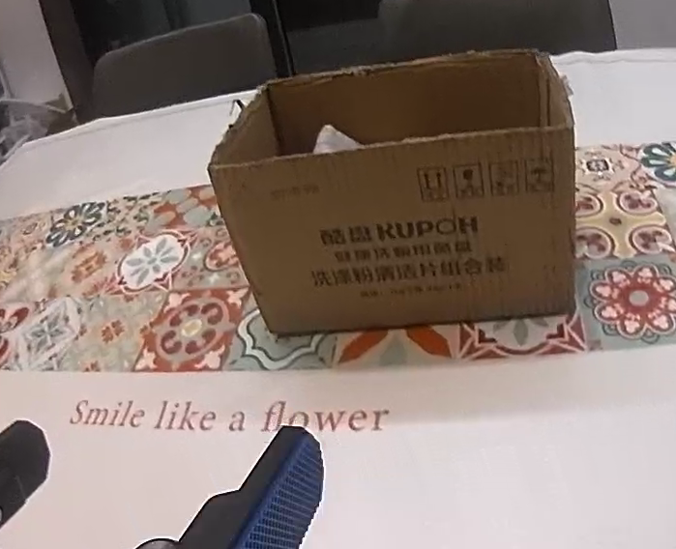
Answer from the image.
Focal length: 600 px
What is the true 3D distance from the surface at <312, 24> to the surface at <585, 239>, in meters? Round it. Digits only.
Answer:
3.54
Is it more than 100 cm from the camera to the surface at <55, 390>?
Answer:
no
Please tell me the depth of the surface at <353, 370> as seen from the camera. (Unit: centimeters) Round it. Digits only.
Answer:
43
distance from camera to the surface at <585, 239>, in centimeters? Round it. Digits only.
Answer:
47
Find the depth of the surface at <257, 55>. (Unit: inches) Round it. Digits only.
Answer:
38
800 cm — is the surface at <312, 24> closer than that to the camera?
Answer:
yes
